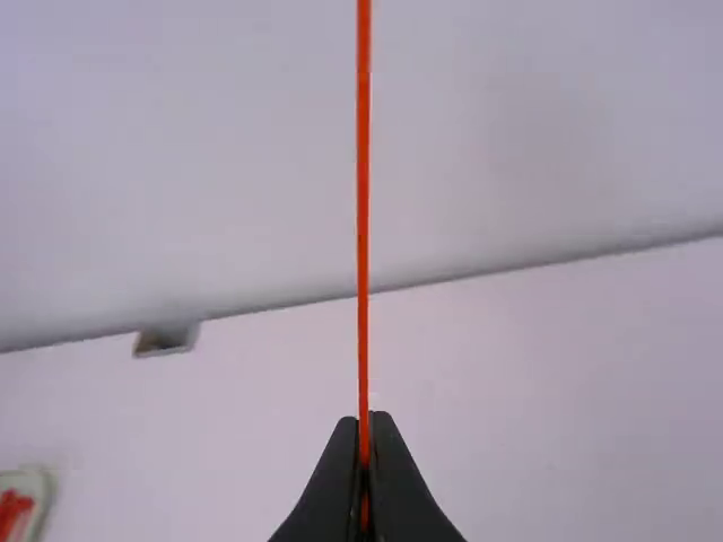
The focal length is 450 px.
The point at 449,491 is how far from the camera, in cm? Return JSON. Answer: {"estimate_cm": 29.0}
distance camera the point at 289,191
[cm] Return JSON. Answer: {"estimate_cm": 33.5}
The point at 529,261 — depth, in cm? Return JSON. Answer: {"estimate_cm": 39.1}
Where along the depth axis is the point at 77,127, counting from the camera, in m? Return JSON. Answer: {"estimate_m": 0.294}
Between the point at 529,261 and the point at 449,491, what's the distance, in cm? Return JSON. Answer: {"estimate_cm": 20.6}
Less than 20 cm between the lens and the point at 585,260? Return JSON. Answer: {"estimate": false}
